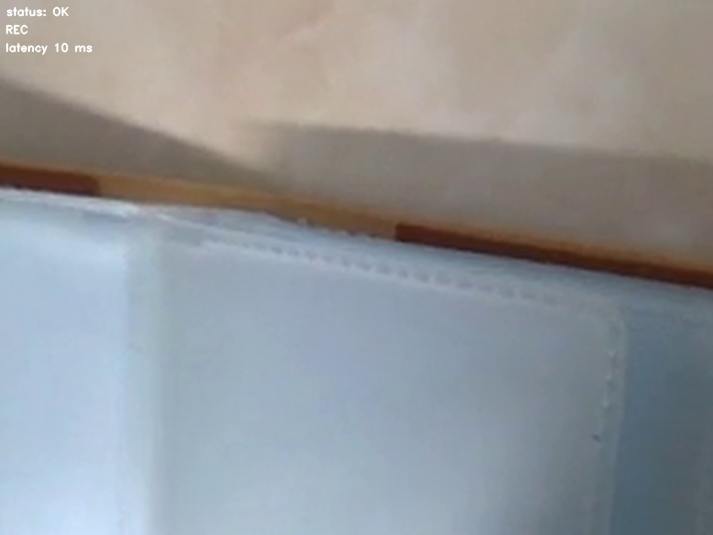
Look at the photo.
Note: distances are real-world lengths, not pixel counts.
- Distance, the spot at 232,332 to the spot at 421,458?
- 2.6cm
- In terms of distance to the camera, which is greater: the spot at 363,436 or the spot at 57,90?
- the spot at 57,90
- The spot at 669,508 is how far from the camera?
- 9.0cm
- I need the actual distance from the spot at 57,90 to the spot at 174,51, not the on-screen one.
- 2.2cm
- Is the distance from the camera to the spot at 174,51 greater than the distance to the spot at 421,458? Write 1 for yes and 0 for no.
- 1
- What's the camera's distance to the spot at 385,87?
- 11.7cm
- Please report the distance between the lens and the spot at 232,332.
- 11.6cm
